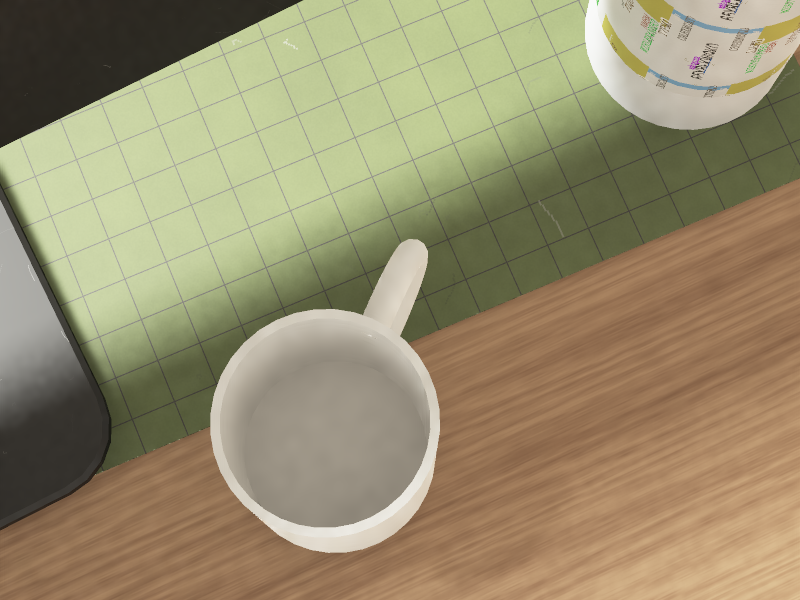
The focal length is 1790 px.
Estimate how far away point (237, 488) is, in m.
0.552
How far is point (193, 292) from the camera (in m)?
0.656
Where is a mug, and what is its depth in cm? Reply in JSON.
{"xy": [332, 418], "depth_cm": 64.2}
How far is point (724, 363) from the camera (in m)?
0.651
